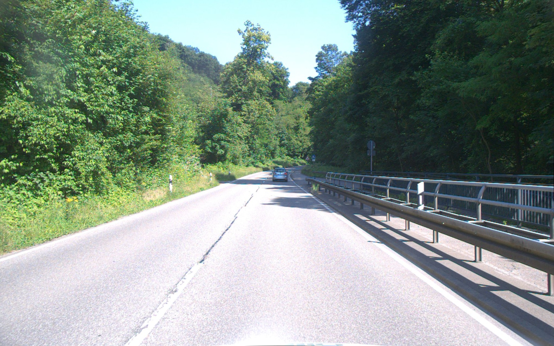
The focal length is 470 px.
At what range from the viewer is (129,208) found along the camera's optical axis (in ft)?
55.8

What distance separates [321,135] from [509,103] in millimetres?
58020

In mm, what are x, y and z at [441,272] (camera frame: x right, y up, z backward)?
(2339, -1427, -6812)

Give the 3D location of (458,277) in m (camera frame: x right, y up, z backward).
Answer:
(2.43, -1.40, -6.41)

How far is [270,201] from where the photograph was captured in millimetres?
22107

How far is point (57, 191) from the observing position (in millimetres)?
14146

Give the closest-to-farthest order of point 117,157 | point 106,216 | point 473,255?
point 473,255 < point 106,216 < point 117,157

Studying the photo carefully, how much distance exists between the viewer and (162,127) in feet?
86.4

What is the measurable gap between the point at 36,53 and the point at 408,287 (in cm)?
1321

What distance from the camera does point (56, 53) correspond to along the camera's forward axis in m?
14.2

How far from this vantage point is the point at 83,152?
1547cm

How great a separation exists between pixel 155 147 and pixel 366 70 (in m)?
21.4

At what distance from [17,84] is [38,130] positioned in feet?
3.98

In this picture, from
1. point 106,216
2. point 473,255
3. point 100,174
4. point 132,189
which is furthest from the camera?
point 132,189

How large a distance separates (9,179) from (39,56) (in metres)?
3.53

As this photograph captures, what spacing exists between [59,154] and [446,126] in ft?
80.4

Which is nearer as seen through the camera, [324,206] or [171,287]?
[171,287]

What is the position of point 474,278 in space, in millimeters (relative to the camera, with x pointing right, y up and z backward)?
(2624, -1396, -6325)

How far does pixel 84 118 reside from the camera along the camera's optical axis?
14478 mm

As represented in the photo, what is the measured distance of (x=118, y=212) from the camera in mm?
15382

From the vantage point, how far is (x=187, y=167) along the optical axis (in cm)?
4257

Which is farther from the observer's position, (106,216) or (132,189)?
(132,189)

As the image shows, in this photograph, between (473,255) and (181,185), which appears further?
(181,185)
